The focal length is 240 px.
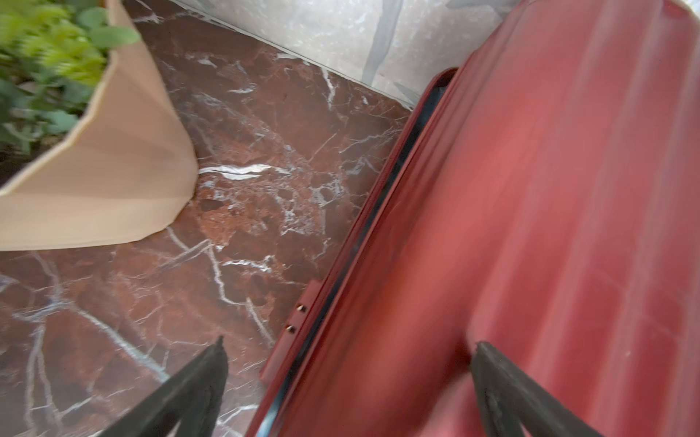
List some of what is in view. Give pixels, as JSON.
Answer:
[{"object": "zippers", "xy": [380, 197]}]

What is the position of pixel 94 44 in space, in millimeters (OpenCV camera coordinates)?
(-132, -84, 127)

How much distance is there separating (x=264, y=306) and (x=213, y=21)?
37.8 centimetres

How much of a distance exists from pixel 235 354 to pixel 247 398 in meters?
0.05

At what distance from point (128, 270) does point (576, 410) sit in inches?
14.92

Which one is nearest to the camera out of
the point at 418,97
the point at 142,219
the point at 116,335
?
the point at 142,219

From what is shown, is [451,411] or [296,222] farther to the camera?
[296,222]

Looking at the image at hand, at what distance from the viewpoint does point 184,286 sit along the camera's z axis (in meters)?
0.28

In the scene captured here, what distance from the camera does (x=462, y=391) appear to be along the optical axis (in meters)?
0.10

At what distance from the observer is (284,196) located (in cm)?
32.1

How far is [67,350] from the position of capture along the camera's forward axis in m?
0.25

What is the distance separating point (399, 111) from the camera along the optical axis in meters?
0.38

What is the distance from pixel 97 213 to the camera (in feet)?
0.52

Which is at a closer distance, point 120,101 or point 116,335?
point 120,101

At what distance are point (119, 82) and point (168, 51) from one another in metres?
0.27

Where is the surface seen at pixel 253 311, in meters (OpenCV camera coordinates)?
(-0.112, 0.103, 0.287)

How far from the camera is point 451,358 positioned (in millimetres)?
101

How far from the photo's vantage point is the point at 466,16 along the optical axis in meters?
0.28
